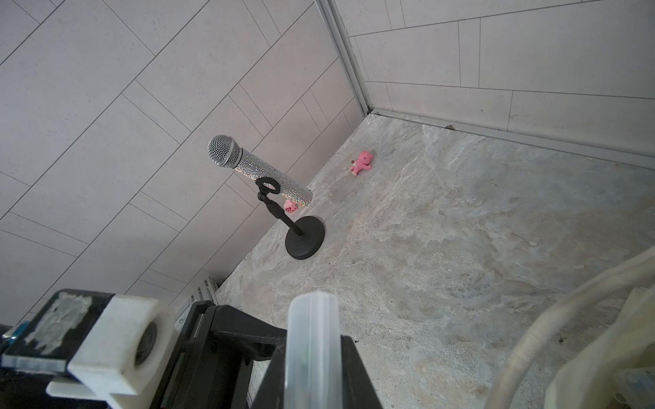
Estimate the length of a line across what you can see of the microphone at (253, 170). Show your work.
True size ≈ 23.1 cm
Opposite edges: (209, 141), (305, 206)
Size in the image = sqrt((305 - 209)^2 + (206 - 141)^2) = 116 px
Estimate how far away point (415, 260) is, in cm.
44.0
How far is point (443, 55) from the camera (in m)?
0.450
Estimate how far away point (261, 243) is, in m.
0.700
